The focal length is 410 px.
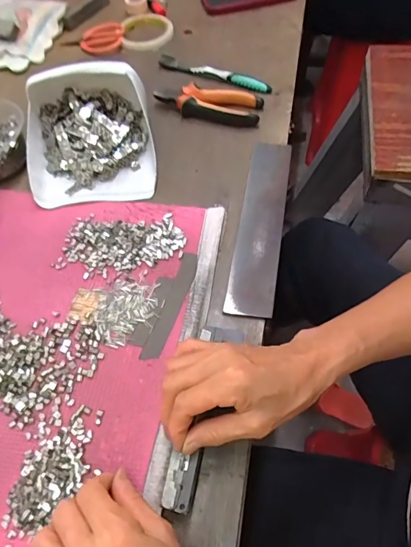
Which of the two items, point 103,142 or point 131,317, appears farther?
point 103,142

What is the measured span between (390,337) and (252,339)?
12.3 cm

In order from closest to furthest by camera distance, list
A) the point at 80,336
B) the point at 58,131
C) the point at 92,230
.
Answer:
the point at 80,336
the point at 92,230
the point at 58,131

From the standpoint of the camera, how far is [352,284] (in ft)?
2.193

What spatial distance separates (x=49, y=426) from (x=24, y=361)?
0.068 m

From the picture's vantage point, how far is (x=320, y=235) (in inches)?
25.29

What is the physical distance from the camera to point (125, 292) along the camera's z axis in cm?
42.2

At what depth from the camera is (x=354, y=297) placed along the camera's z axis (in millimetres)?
676

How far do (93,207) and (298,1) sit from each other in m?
0.557

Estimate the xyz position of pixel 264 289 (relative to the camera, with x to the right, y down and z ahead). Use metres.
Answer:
(0.061, 0.017, 0.426)

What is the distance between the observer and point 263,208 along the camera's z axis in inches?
18.83

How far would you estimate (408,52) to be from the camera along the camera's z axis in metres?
0.691

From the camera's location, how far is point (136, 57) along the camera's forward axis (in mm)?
664

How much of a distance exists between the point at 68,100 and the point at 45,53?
0.235 m

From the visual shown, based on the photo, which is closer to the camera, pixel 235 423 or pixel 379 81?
pixel 235 423

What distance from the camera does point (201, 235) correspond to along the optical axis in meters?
0.454

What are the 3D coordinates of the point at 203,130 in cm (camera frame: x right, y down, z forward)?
(-0.3, -19.7, 56.4)

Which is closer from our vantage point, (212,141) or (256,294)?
(256,294)

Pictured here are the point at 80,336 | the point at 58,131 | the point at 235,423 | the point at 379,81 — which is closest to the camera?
the point at 235,423

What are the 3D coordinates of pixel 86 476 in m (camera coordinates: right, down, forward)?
(-0.098, 0.166, 0.335)

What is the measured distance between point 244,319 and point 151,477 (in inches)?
6.50

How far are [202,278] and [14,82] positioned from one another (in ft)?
1.627

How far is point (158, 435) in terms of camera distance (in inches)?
13.69
